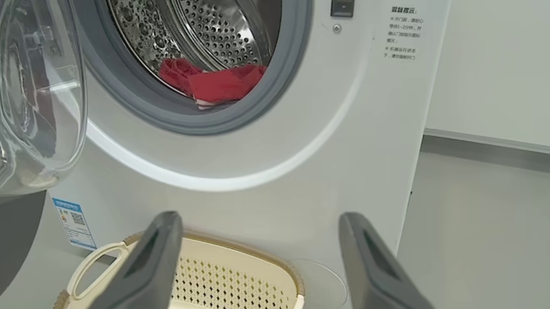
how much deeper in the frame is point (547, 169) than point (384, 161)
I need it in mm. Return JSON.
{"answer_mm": 597}
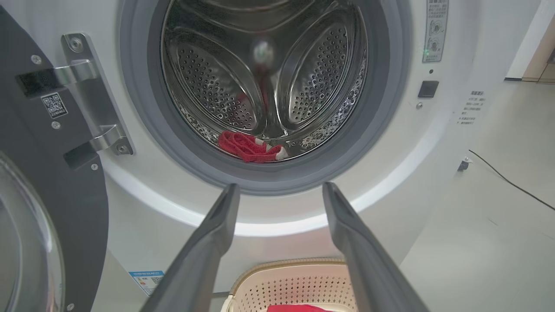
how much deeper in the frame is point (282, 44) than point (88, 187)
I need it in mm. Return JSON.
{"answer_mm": 273}
